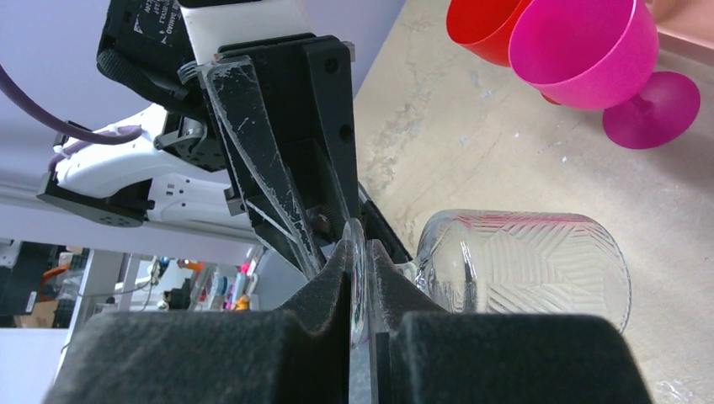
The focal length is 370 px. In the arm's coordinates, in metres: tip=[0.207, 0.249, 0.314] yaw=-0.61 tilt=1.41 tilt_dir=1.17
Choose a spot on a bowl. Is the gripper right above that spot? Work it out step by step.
Bowl: at (521, 261)
Where the gripper would land: (639, 306)
Offset right in the picture ≈ 0.040 m, after correcting for the viewing angle (in raw pixels, the point is left of the landing spot)
Offset up in the picture ≈ -0.008 m, after correcting for the viewing angle (in raw pixels, the point is above the landing spot)
Picture right, in the arm's axes = (cos(yaw), sin(yaw)) = (cos(-0.61), sin(-0.61)) = (0.820, -0.573)
Picture up, in the arm's axes = (-sin(yaw), cos(yaw)) = (0.573, 0.820)
Move = offset right × picture right + offset up × picture up = 0.040 × (0.820, -0.573) + (-0.008) × (0.573, 0.820) = (0.028, -0.029) m
Goal = tip + move = (0.207, 0.249) + (0.028, -0.029) = (0.235, 0.220) m
Length of the move = √(0.028² + (-0.029)²) = 0.040 m
Lined up (within 0.02 m)? 0.040 ≥ 0.02, so no
